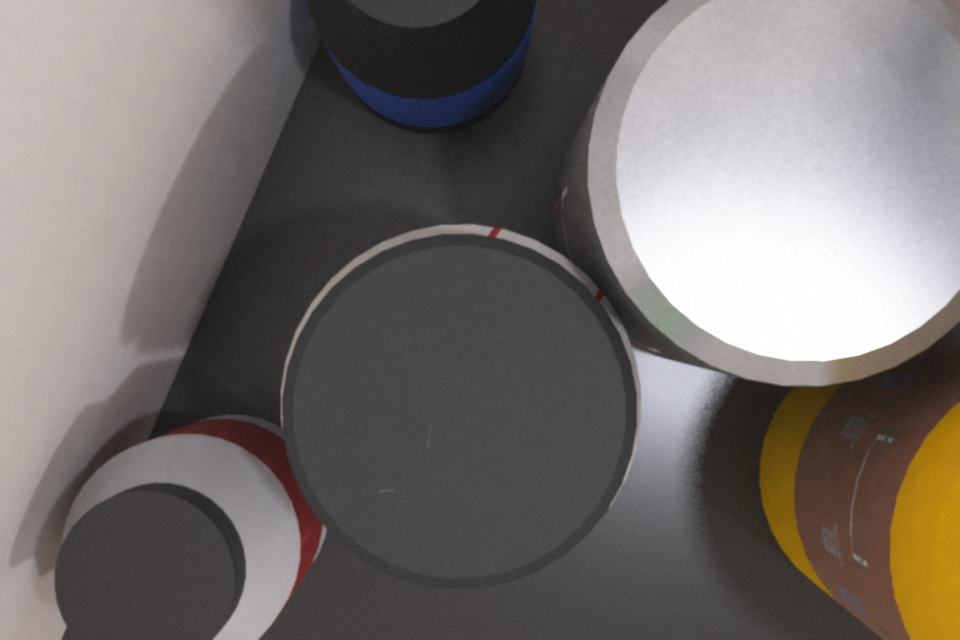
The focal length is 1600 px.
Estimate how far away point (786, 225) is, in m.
0.239
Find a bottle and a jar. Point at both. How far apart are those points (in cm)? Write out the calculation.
Bottle: pixel (187, 537), depth ≈ 26.6 cm
Jar: pixel (460, 406), depth ≈ 25.0 cm
Offset in the image plane ≈ 5.1 cm
Depth offset = 26.6 − 25.0 = 1.6 cm
Distance = √(offset in the image plane² + depth offset²) = √(5.1² + 1.6²) = 5.3 cm
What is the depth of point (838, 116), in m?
0.239
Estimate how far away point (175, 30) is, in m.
0.235
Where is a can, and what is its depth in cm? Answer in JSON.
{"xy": [775, 186], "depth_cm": 23.9}
